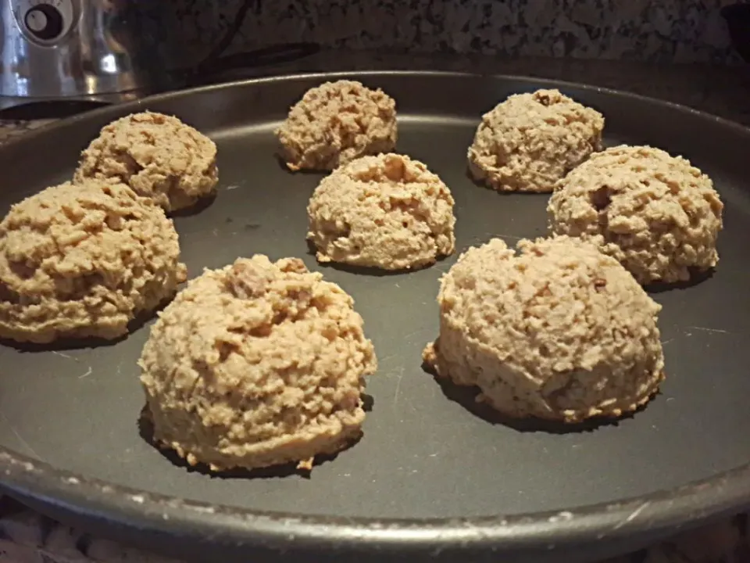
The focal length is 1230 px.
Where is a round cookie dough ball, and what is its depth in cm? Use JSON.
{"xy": [548, 331], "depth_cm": 30.6}
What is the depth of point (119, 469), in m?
0.299
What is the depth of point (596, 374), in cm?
30.7
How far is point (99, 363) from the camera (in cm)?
33.5
